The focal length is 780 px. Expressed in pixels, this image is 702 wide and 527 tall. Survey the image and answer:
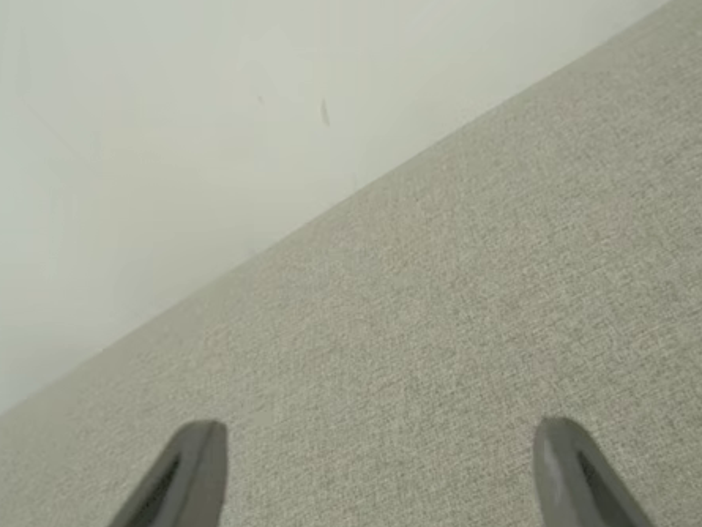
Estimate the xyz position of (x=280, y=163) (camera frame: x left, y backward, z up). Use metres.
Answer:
(0.053, -0.596, 0.073)

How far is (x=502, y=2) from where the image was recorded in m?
0.535

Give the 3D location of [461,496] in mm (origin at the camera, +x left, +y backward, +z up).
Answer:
(-32, -220, -68)

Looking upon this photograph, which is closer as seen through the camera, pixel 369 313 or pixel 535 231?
pixel 535 231

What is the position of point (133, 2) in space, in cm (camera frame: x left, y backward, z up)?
(14.1, -53.6, 16.8)

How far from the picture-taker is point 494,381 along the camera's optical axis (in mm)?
246

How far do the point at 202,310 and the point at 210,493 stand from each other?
34.6cm

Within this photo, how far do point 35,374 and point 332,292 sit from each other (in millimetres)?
452

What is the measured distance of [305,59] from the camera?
0.555 metres

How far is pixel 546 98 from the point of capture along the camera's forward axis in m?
0.388

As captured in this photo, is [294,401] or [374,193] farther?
[374,193]

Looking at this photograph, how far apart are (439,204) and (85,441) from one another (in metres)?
0.209

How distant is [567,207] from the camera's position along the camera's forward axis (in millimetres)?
295

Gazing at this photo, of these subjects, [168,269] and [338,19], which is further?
[168,269]

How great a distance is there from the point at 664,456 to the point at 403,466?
0.273 ft

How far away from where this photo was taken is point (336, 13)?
53.9 cm

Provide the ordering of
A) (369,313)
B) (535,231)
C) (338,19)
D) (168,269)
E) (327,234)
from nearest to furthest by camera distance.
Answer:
(535,231) → (369,313) → (327,234) → (338,19) → (168,269)

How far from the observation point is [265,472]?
278mm

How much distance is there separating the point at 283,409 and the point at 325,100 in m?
0.319

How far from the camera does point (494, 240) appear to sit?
30.7 centimetres

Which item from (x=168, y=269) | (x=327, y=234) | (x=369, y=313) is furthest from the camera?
(x=168, y=269)

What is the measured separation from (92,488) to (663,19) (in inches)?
13.68

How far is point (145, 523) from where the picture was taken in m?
0.087
